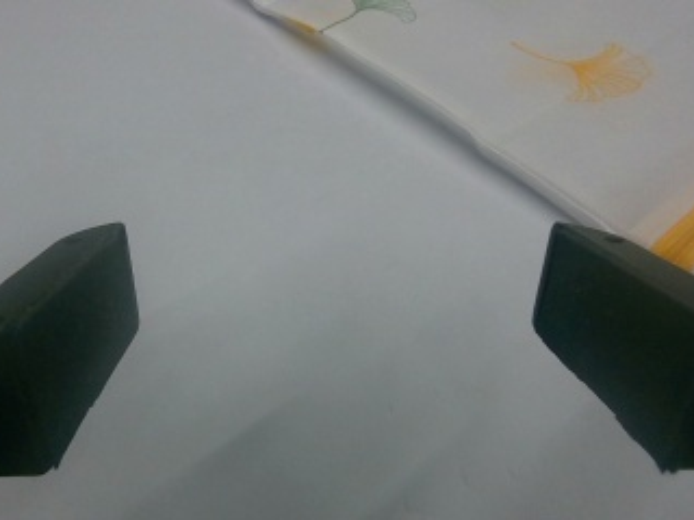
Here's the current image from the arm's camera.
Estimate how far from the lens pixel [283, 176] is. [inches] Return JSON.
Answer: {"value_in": 7.1}
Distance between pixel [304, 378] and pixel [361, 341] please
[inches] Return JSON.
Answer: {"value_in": 0.8}
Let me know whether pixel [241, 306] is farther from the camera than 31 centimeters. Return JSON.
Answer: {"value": false}
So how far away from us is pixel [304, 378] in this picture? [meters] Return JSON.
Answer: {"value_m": 0.128}
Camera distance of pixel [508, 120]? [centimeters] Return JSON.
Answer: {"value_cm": 21.0}
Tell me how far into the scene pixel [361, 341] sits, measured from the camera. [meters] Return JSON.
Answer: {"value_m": 0.137}
